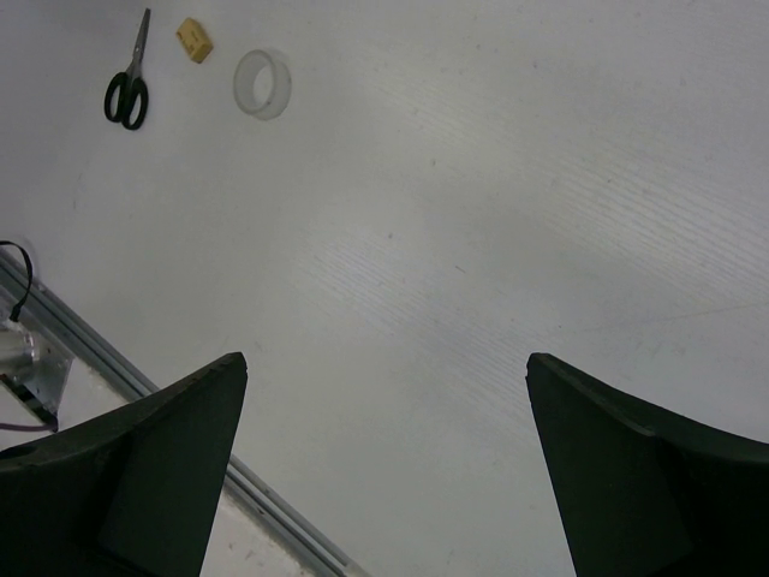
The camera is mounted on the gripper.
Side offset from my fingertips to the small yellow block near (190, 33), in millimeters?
177 to the left

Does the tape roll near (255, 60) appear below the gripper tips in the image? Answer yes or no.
No.

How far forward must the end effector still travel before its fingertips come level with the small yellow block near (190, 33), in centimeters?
38.0

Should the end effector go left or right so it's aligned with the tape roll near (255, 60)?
left

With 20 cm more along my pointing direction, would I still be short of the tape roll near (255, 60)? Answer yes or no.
Yes.

